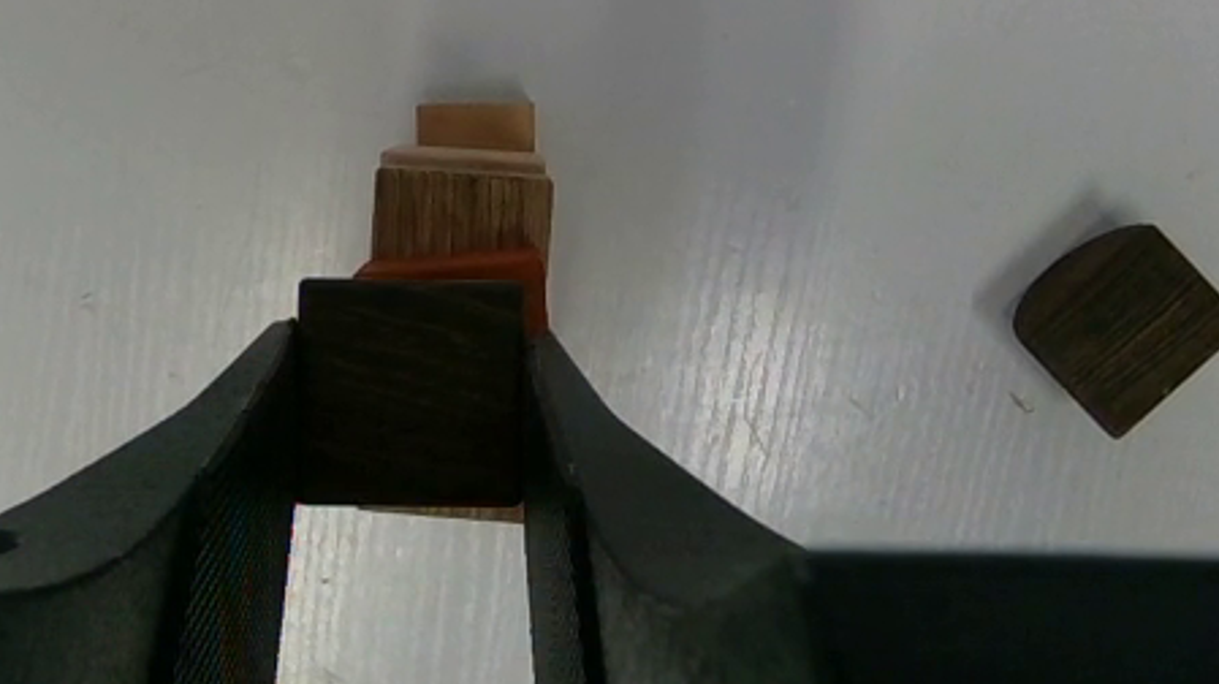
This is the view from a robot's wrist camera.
In the wrist camera image, does the held block at [411, 413] need to be moved right or left to be at the loose block at [1130, 332]?
=> right
When the held block at [411, 413] is moved over to the loose block at [1130, 332], does it end up farther from the camera or closer to it?
=> farther
The wood block tower is the destination. Which way should the loose block at [1130, 332] be pushed: left or right?
=> left
Is the loose block at [1130, 332] more than 2.9 inches in width?
=> nope
Considering only the image's vertical axis, to reach the loose block at [1130, 332], which way does the wood block tower need to move?
=> down
Should the held block at [411, 413] go down or up in the frame in order to reach the wood block tower?
=> up
